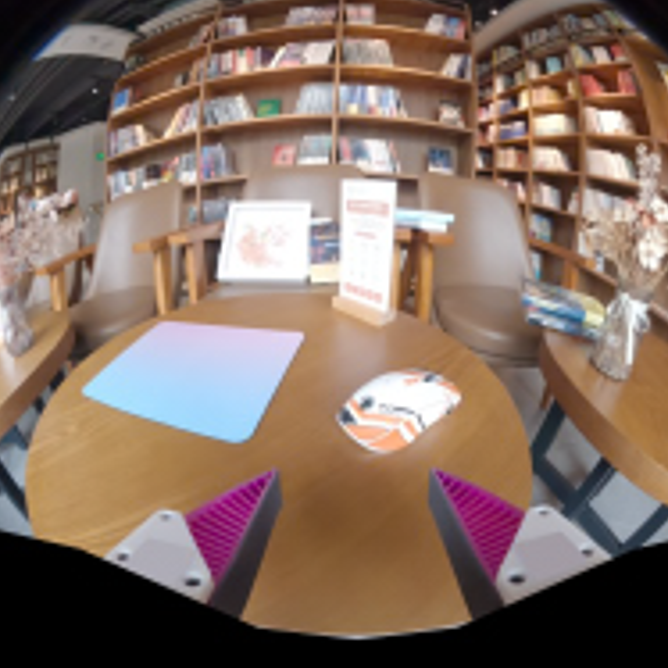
Operator: For this image, is the camera closer to the surface at column 605, row 373 or not, when compared with the surface at column 116, row 401?
A: Yes
B: No
Robot: B
Operator: How much more remote from the camera is the surface at column 348, row 305 than the surface at column 541, row 548?
A: 442 mm
B: 655 mm
Robot: A
Operator: Guess how far the surface at column 308, row 91 is from the lens.
A: 796 mm
B: 2640 mm
C: 1450 mm
D: 4807 mm
Robot: C
Operator: please estimate depth for the surface at column 323, row 237
A: 138 mm
B: 507 mm
C: 265 mm
D: 971 mm
Robot: D
Operator: Could you estimate how far the surface at column 476, row 119 is from the camera?
A: 841 mm
B: 2523 mm
C: 1457 mm
Robot: C
Operator: In the actual world, the surface at column 323, row 237 is how far from the surface at column 308, row 91?
A: 545 mm
B: 1273 mm
C: 833 mm
D: 357 mm
Robot: B
Operator: Can you estimate how far the surface at column 541, row 548 is from the surface at column 116, row 401?
A: 259 mm
B: 394 mm
C: 171 mm
Robot: B
Operator: The surface at column 476, row 119 from the surface at column 348, row 305, distance?
A: 1839 mm
B: 3825 mm
Robot: A
